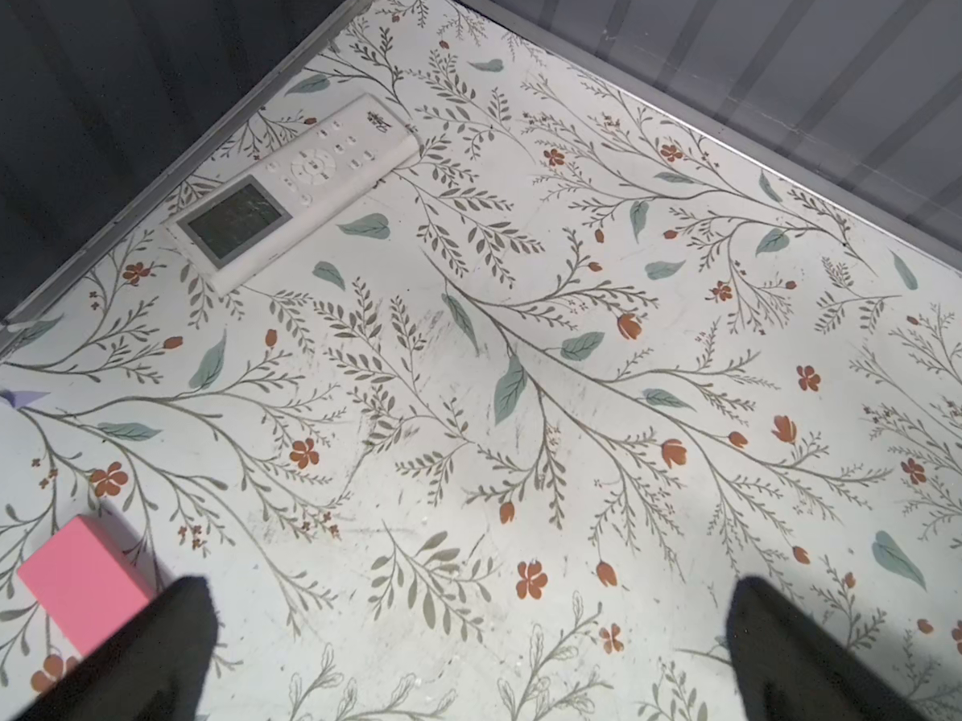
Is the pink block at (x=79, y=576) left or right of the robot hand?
Looks like left.
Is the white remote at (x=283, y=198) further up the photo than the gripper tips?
Yes.
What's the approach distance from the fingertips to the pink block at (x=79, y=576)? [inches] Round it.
Approx. 4 inches.
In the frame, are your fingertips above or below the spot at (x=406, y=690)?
The fingertips appear above the spot at (x=406, y=690) in the frame.
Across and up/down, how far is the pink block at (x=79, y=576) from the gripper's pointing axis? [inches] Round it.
The gripper should go 6 inches to the left and 4 inches down.
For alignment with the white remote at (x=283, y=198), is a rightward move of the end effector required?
no
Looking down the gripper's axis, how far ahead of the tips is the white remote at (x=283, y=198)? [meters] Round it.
0.25 meters more.
